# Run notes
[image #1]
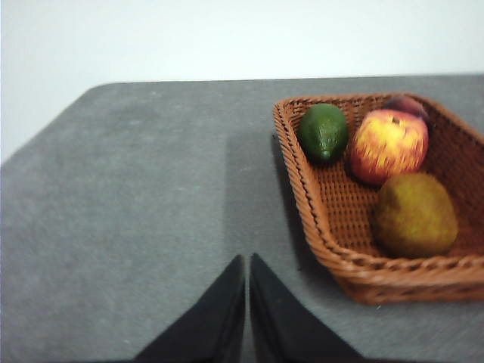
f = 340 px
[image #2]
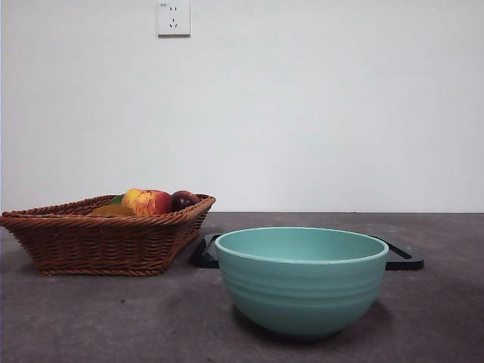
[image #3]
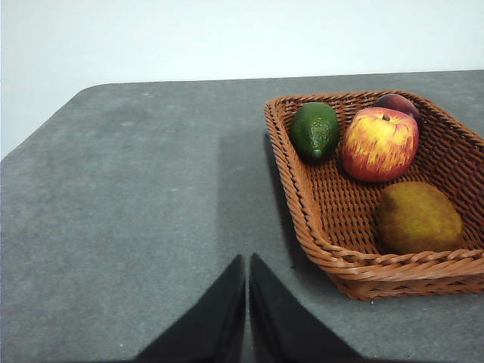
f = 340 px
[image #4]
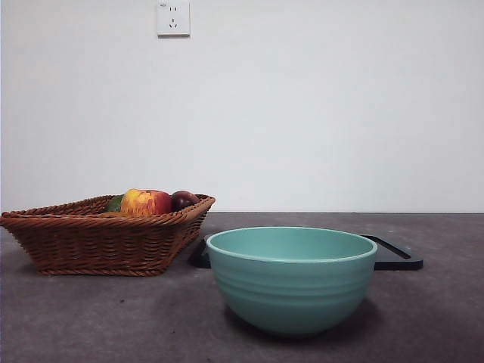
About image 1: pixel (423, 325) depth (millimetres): 232
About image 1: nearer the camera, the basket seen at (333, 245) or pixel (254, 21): basket seen at (333, 245)
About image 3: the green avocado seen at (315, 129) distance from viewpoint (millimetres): 361
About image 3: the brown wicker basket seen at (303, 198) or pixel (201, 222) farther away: pixel (201, 222)
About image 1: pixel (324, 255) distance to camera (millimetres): 204
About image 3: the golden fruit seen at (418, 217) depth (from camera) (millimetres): 243
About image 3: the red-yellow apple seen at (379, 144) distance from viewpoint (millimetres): 314
